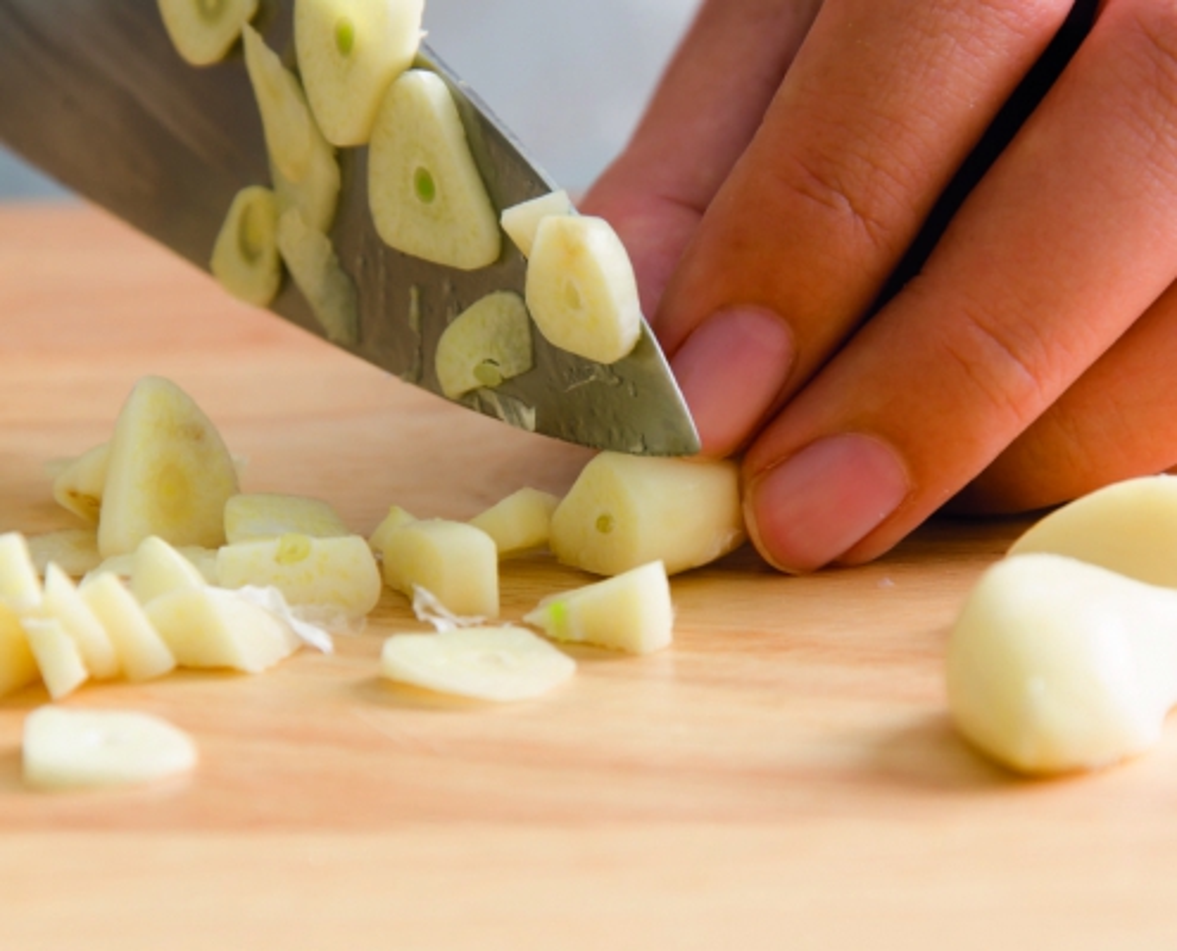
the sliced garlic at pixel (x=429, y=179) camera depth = 9.0 inches.
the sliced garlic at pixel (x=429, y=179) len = 0.8 inches.
